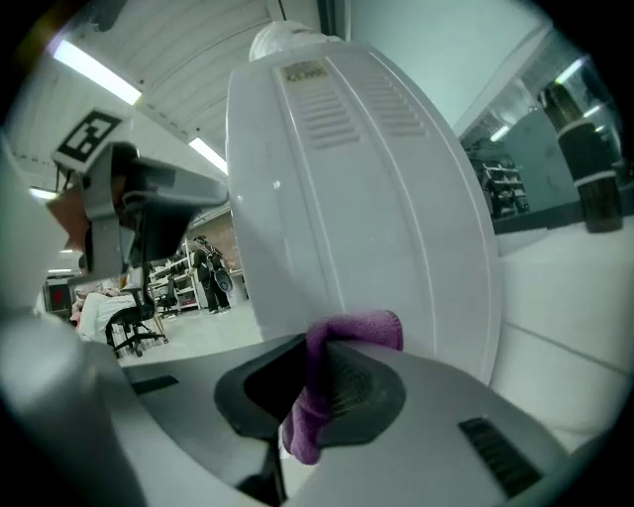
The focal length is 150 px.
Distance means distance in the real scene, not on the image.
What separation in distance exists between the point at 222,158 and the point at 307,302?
9.679ft

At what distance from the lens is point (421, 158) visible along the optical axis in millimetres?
114

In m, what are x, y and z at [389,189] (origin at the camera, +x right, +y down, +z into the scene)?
(0.064, -0.061, 0.119)

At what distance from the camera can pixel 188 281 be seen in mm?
3312

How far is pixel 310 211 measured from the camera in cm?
12.5

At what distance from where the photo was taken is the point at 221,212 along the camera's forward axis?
359.2 centimetres

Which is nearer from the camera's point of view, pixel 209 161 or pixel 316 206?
pixel 316 206

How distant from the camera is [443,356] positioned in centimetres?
11.2

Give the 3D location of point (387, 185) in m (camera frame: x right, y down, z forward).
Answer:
(0.063, -0.065, 0.119)

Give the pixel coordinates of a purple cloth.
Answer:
[314, 398]

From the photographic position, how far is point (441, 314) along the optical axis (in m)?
0.114

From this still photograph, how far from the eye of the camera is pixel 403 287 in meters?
0.118

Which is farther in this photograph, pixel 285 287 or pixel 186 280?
pixel 186 280

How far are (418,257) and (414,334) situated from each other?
2.79 inches

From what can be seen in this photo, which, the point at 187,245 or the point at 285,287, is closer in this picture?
the point at 285,287

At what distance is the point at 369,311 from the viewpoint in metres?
0.121

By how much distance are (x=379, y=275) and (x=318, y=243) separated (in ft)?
0.192

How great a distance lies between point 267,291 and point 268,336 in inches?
1.70
